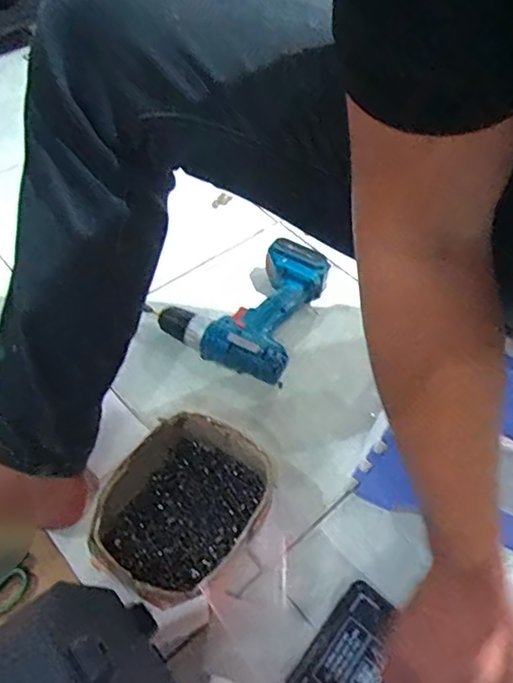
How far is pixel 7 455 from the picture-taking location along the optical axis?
1.762 feet

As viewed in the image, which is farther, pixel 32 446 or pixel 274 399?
pixel 274 399

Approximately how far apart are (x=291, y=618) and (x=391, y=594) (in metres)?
0.110

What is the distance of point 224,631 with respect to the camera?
561 mm

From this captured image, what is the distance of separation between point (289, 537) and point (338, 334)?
0.299 meters

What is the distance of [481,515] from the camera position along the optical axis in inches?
15.40

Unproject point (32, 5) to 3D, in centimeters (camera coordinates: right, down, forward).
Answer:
(-50.2, -75.4, 122.6)

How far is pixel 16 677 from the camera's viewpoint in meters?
0.277

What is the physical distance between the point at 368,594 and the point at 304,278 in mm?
407

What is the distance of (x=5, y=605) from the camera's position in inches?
22.14

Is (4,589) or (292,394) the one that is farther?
(292,394)

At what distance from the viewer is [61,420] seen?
0.554 m

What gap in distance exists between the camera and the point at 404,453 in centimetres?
37.9

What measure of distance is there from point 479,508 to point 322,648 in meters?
0.270

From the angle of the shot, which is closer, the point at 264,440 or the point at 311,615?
the point at 311,615

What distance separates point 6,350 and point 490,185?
0.445m

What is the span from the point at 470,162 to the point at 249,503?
0.461 meters

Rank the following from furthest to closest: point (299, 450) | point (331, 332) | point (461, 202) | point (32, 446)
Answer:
1. point (331, 332)
2. point (299, 450)
3. point (32, 446)
4. point (461, 202)

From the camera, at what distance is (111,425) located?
68.3cm

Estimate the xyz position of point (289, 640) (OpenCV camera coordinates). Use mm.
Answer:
(31, 288, 561)

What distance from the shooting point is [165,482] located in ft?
2.111

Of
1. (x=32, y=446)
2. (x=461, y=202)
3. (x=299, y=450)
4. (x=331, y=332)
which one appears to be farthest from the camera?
(x=331, y=332)

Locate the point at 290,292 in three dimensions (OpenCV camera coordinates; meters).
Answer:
(0.048, -0.069, 0.793)
